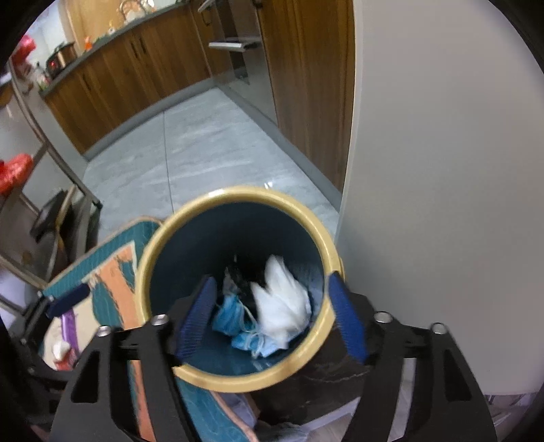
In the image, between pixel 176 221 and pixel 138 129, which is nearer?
pixel 176 221

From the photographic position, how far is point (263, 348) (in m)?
0.31

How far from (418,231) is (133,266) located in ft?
1.22

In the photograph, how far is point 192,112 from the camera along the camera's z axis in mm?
1100

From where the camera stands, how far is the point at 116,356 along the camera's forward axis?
5.2cm

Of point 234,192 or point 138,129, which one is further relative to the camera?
point 138,129

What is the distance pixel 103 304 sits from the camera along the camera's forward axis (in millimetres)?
253

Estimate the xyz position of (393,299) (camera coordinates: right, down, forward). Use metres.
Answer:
(0.150, 0.093, 0.216)

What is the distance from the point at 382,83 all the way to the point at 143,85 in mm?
1586

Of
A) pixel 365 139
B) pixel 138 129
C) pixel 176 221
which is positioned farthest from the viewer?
pixel 138 129

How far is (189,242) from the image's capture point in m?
0.31

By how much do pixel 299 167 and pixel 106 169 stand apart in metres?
1.18

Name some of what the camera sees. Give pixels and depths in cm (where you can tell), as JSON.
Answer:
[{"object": "metal rack", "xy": [54, 153]}, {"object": "white paper towel", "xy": [281, 306], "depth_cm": 31.8}]

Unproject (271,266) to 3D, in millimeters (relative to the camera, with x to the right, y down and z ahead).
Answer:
(-1, 69, 344)

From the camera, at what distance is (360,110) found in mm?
137

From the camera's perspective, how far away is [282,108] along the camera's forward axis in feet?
1.71

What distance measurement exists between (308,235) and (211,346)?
25.2 centimetres

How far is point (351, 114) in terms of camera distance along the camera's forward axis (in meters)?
0.29
